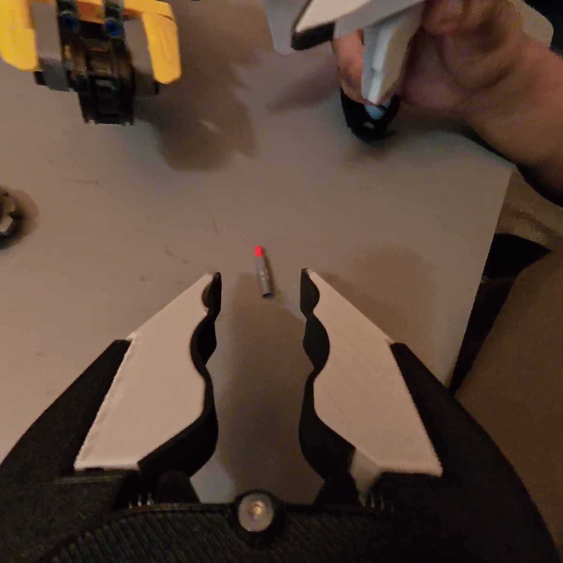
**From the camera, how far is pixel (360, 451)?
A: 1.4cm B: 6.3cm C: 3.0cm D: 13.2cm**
B

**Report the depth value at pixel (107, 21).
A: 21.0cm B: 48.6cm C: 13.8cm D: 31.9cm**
C

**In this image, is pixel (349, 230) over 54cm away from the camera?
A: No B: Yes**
A

